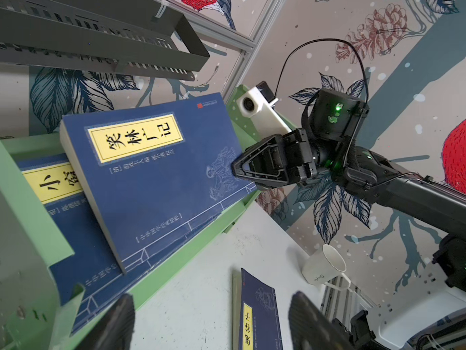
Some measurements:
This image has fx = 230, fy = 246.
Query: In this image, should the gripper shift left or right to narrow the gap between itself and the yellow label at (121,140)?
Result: Left.
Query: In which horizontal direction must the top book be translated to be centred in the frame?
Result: Right.
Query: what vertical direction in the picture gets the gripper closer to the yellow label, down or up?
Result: Up.
